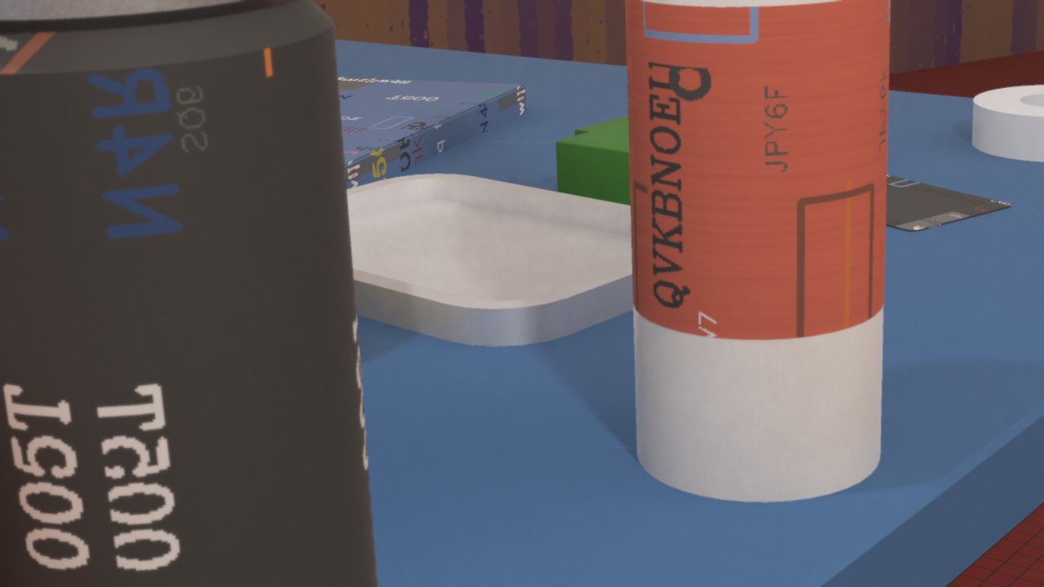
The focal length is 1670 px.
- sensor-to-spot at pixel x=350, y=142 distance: 724 mm.
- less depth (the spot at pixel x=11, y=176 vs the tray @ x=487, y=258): The spot at pixel x=11, y=176.
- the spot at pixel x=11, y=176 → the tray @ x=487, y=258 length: 351 mm.
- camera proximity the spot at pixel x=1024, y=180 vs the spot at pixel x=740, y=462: The spot at pixel x=740, y=462.
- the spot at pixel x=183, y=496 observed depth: 251 mm.
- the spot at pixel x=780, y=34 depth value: 357 mm.
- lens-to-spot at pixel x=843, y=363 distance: 385 mm.
